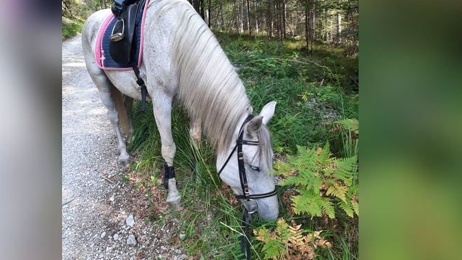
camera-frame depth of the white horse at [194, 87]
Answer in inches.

69.7 inches

